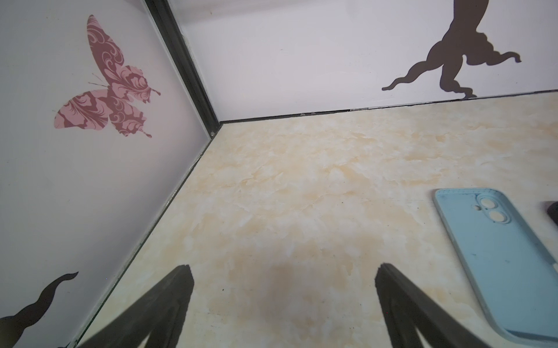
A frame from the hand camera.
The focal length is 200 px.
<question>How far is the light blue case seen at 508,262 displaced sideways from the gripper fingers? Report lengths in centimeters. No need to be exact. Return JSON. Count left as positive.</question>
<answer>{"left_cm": -23}</answer>
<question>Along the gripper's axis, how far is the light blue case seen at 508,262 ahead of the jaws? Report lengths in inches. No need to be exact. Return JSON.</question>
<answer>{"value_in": 3}</answer>
